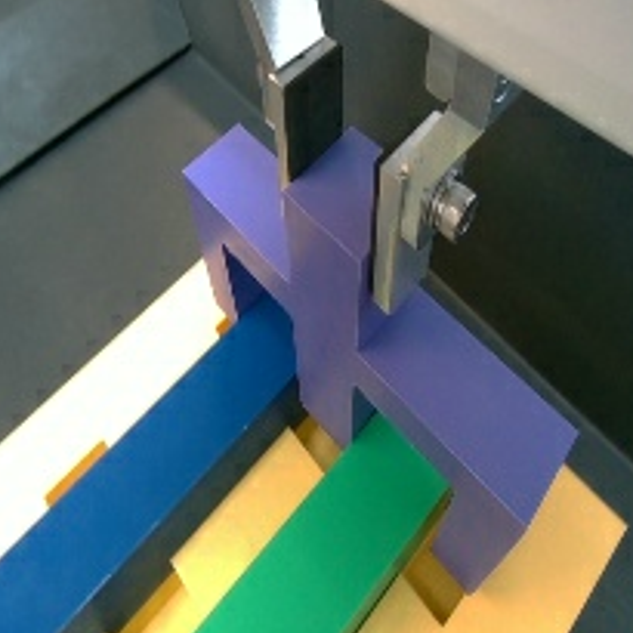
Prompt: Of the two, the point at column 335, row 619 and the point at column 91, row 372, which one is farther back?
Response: the point at column 91, row 372

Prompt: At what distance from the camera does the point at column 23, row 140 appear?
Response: about 41.7 cm

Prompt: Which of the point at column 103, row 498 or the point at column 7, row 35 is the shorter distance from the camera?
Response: the point at column 103, row 498

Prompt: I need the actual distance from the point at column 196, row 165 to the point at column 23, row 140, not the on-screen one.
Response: about 30.1 cm

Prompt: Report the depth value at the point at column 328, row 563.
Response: about 17.9 cm

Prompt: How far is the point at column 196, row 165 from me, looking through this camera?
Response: about 20.2 cm

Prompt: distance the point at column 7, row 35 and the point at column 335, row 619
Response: about 44.6 cm

